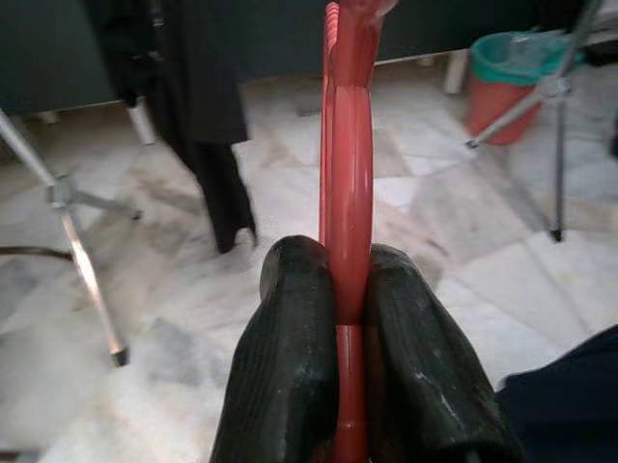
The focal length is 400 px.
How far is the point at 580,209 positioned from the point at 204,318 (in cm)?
102.2

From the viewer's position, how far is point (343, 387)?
0.073 metres

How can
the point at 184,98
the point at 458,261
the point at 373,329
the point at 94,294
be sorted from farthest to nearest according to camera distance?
1. the point at 458,261
2. the point at 94,294
3. the point at 184,98
4. the point at 373,329

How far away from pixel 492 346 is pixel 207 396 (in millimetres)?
604

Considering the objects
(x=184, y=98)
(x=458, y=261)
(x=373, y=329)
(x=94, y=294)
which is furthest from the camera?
(x=458, y=261)

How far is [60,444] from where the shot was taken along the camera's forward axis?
74.8cm

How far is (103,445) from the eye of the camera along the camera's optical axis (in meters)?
0.736

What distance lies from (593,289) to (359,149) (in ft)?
3.413

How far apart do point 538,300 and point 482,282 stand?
12.4cm

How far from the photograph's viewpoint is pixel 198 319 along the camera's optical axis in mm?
883

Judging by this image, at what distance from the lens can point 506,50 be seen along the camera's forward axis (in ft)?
4.014

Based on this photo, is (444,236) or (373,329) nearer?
(373,329)

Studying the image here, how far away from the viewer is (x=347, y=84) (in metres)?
0.088

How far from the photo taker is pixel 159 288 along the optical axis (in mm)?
938

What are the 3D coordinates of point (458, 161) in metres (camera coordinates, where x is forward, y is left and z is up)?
(1.205, -0.446, 0.212)

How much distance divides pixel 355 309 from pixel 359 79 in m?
0.051

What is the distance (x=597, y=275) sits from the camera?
918 mm

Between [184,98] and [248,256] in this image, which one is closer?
[184,98]

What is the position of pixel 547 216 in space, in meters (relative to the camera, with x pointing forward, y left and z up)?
(1.039, -0.627, 0.035)

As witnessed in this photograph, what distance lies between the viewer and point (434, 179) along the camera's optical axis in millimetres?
1158

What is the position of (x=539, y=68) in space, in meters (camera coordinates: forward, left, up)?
(1.030, -0.598, 0.428)

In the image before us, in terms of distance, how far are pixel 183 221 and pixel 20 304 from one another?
433 mm
